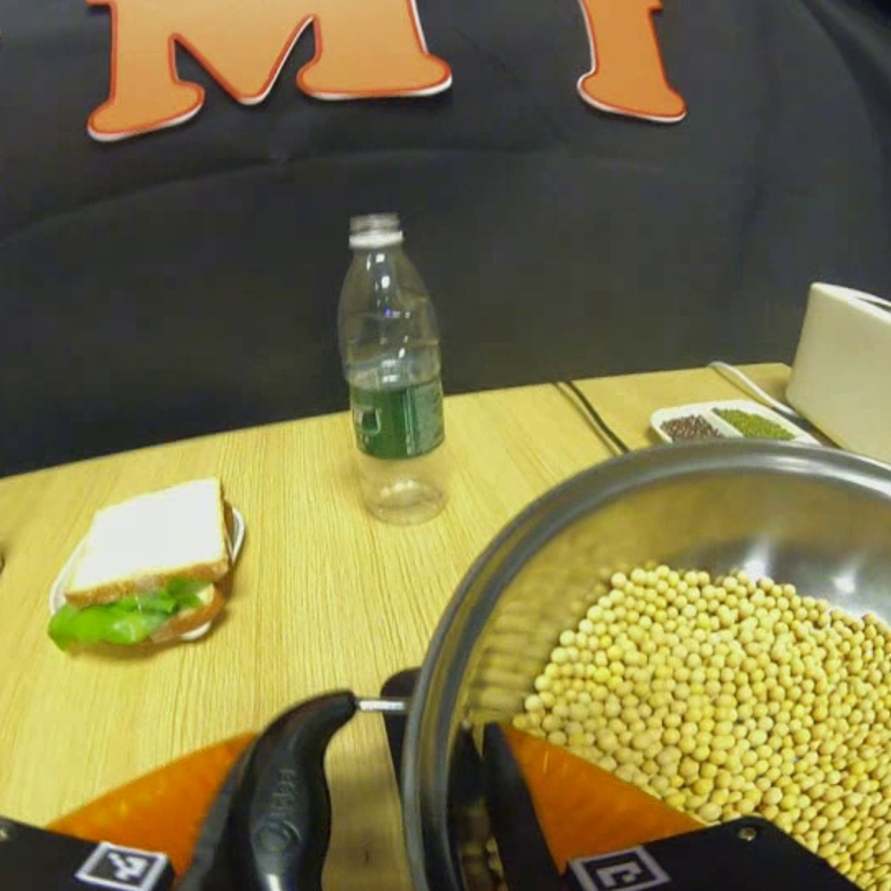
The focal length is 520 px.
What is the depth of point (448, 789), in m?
0.097
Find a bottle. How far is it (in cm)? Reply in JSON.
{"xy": [384, 308], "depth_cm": 25.4}
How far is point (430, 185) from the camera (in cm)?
40.9
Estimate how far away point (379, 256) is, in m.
0.252
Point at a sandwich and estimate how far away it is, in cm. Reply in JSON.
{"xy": [150, 564], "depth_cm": 27.2}
